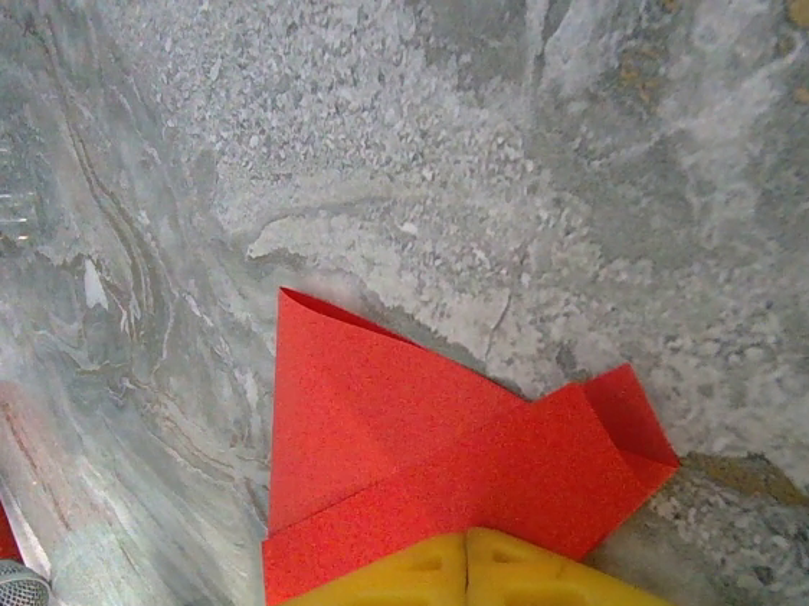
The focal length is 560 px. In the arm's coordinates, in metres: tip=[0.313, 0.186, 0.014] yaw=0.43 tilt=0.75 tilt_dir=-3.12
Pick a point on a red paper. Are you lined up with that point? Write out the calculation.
Red paper: at (400, 449)
Going straight down, the gripper lands at: (478, 553)
Offset right in the picture ≈ -0.016 m
Offset up in the picture ≈ 0.016 m
Picture right, in the arm's axes = (cos(yaw), sin(yaw)) = (cos(0.43), sin(0.43)) = (0.909, 0.417)
Picture up, in the arm's axes = (-sin(yaw), cos(yaw)) = (-0.417, 0.909)
Move = offset right · picture right + offset up · picture up = -0.016 · (0.909, 0.417) + 0.016 · (-0.417, 0.909) = (-0.021, 0.008) m
Target = tip + move = (0.313, 0.186) + (-0.021, 0.008) = (0.292, 0.194) m
Distance to move = √((-0.021)² + 0.008²) = 0.022 m
Lined up (within 0.02 m)? 0.022 ≥ 0.02, so no
